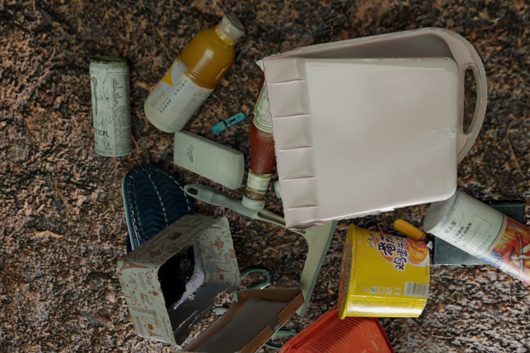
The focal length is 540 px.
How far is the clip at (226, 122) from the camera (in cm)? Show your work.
Edges: (211, 131), (245, 114)
True size ≈ 5.7 cm
Apparent size = sqrt((245 - 211)^2 + (131 - 114)^2) = 38 px
Distance = focal length * true size / apparent size = 540 * 5.7 / 38 = 81.0 cm
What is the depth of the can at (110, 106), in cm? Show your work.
Edges: (108, 56), (112, 156)
True size ≈ 15.5 cm
Apparent size = sqrt((112 - 108)^2 + (156 - 56)^2) = 100 px
Distance = focal length * true size / apparent size = 540 * 15.5 / 100 = 83.7 cm
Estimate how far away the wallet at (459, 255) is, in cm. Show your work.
Edges: (432, 262), (525, 204)
True size ≈ 15.4 cm
Apparent size = sqrt((525 - 432)^2 + (262 - 204)^2) = 110 px
Distance = focal length * true size / apparent size = 540 * 15.4 / 110 = 75.6 cm
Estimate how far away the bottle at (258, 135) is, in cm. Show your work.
Edges: (264, 75), (251, 208)
True size ≈ 19.0 cm
Apparent size = sqrt((264 - 251)^2 + (208 - 75)^2) = 134 px
Distance = focal length * true size / apparent size = 540 * 19.0 / 134 = 76.6 cm
